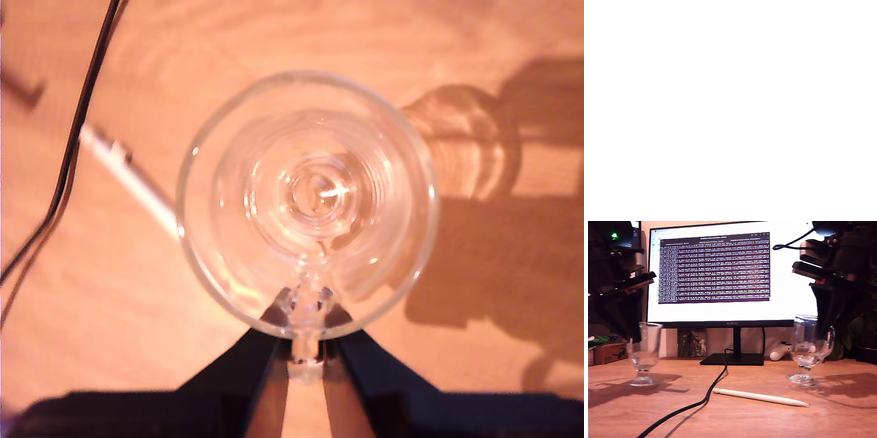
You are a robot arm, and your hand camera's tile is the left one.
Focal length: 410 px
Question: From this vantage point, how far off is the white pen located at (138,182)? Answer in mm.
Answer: I'd estimate 241 millimeters.

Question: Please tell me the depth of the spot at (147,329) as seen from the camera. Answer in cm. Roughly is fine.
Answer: Looks like 25 centimeters.

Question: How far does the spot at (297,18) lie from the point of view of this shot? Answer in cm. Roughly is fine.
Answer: Around 22 centimeters.

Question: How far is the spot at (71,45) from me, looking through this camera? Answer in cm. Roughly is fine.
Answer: The depth is 25 centimeters.

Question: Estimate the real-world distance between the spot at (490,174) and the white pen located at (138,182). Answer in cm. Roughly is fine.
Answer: Roughly 19 centimeters in a straight line.

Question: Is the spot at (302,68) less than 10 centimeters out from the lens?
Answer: no

